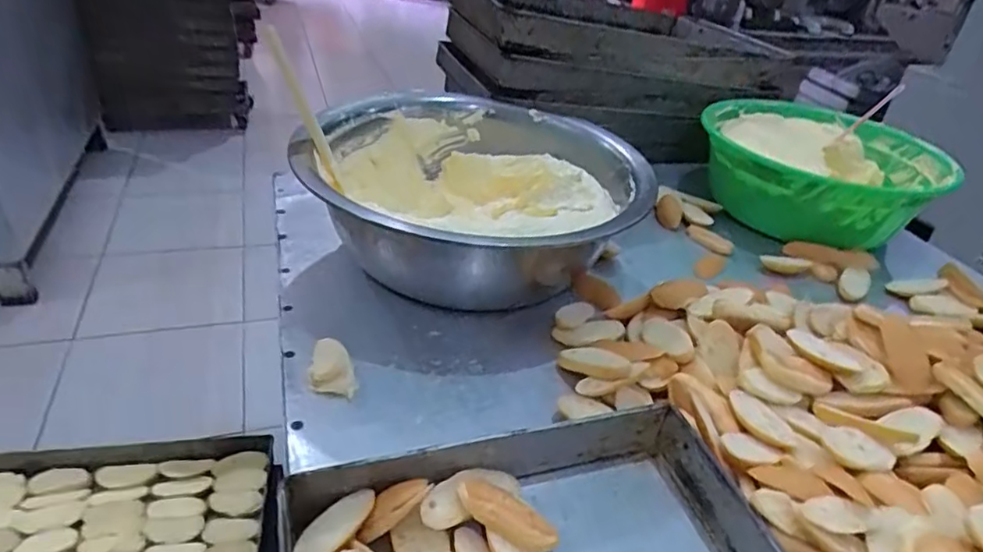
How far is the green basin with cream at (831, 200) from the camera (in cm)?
112.5
